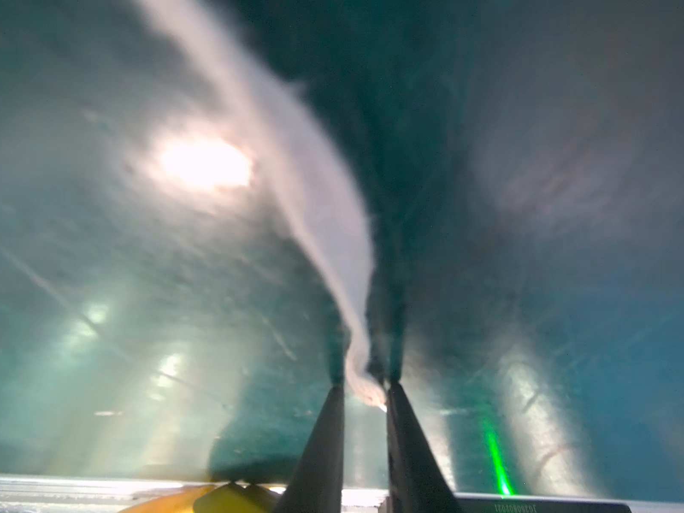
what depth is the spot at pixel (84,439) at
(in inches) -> Roughly 5.7 in from the viewpoint.
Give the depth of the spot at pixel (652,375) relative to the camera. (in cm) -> The depth is 8.1 cm.
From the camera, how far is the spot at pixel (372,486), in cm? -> Roughly 20.4 cm from the viewpoint.
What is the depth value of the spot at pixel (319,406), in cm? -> It's about 10.7 cm away.
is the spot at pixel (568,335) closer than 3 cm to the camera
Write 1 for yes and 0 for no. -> 0
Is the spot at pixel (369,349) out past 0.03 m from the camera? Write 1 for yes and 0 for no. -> 1
